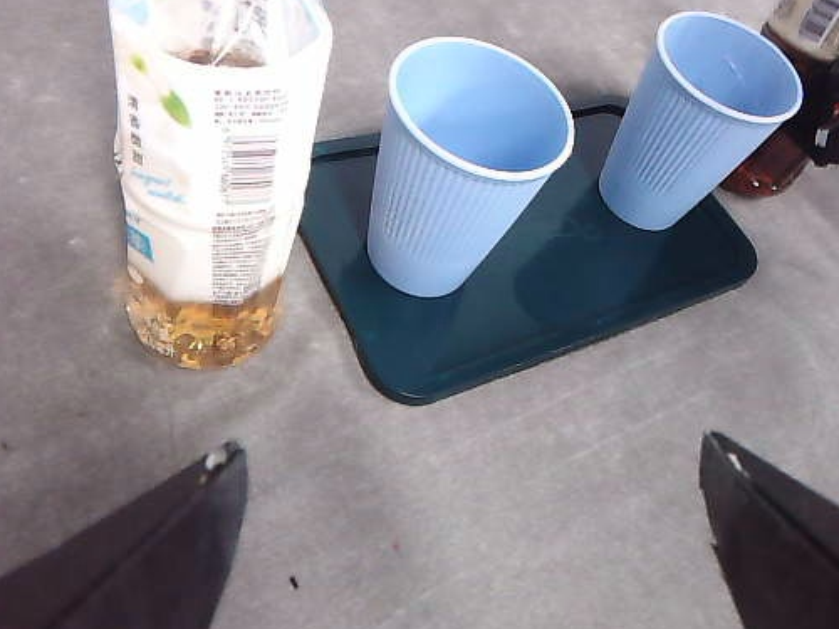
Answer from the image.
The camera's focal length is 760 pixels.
What's the approach distance from the fingertips to the tray at (430, 361)?
(a) 22.2 cm (b) 5.1 cm (c) 46.5 cm (d) 10.6 cm
(a)

Left/right offset of the tray at (430, 361) with respect to the end effector?
(a) 2.3 cm left (b) 2.3 cm right
(a)

